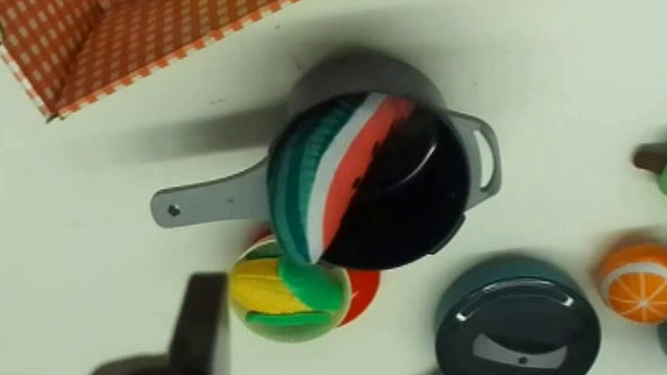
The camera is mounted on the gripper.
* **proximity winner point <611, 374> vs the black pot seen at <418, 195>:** The black pot seen at <418, 195>.
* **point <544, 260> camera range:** 604 millimetres.
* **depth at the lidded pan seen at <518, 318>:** 584 millimetres.
